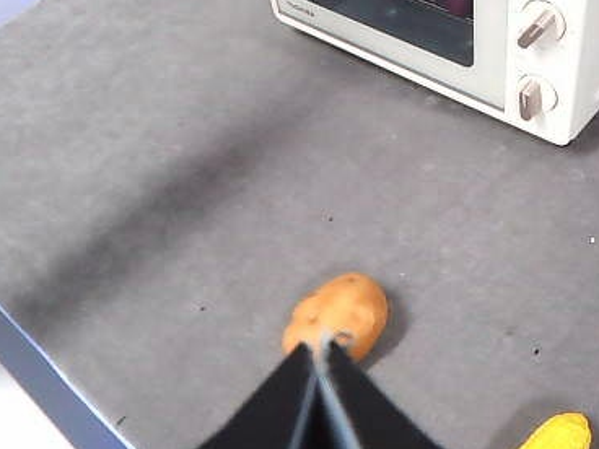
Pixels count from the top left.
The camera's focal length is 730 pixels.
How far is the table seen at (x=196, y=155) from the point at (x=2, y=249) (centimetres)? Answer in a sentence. The real-world distance between the table seen at (x=196, y=155) and the point at (x=2, y=249) is approximately 20.6 centimetres.
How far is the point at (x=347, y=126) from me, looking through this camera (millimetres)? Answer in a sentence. Measured from the camera, the point at (x=347, y=126) is 730 millimetres away.
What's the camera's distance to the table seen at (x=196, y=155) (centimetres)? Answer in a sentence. Relative to the camera, the table seen at (x=196, y=155) sits at a depth of 74.5 centimetres.
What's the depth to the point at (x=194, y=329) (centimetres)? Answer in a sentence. Along the camera's viewing axis, the point at (x=194, y=329) is 62.5 centimetres out.
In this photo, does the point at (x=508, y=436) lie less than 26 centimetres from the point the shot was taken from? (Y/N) N
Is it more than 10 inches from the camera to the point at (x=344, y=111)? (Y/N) Y
